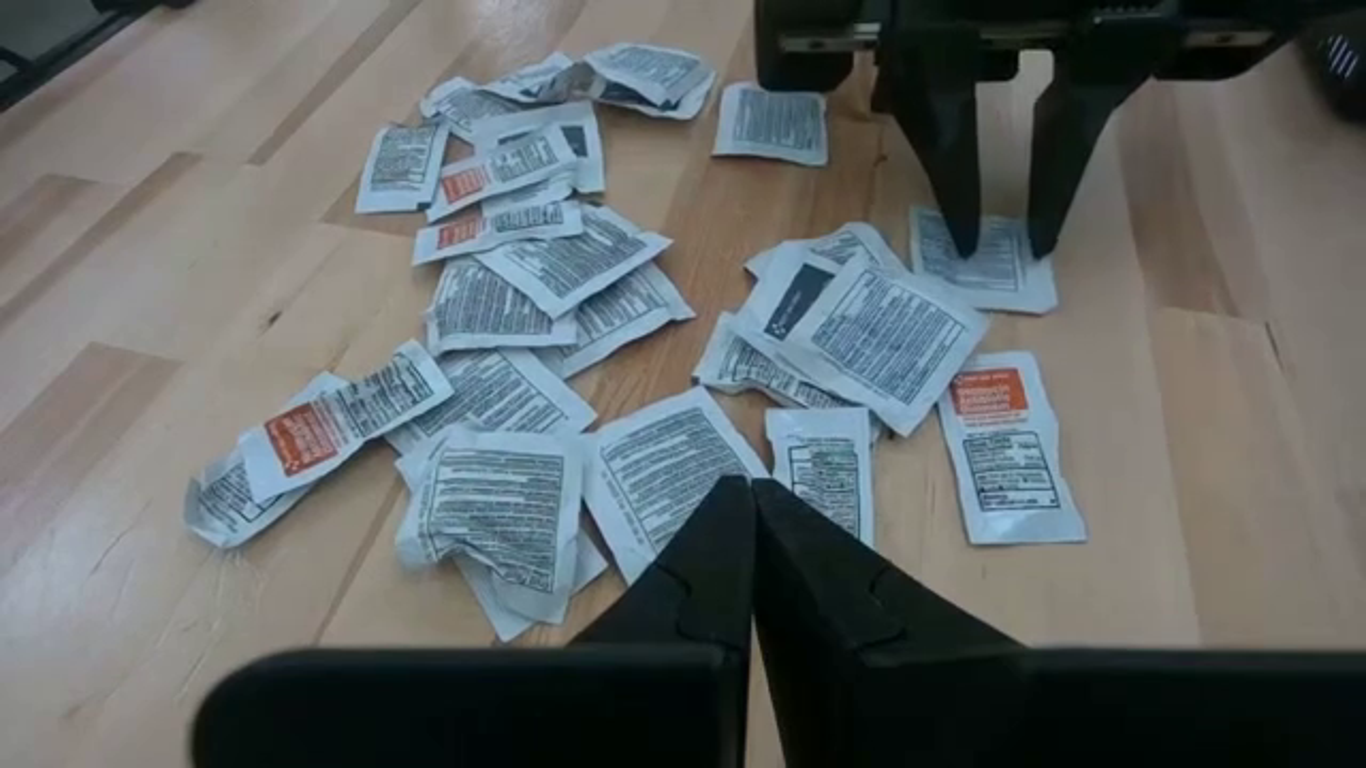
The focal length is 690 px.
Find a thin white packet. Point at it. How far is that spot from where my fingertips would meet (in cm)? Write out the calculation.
Where the fingertips would meet: pixel (750, 504), depth: about 10.9 cm
Thin white packet: pixel (997, 278), depth: about 24.6 cm
Ahead = object depth - fingertip depth = 24.6 - 10.9 = 13.7 cm
Right of the fingertips: about 10.2 cm
Down from the fingertips: about -5.7 cm
Total distance = sqrt(ahead^2 + right^2 + down^2) = sqrt(13.7^2 + 10.2^2 + (-5.7)^2) = 18.0 cm
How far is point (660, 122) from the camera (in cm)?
30.5
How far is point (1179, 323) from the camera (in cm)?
23.4
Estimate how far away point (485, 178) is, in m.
0.28
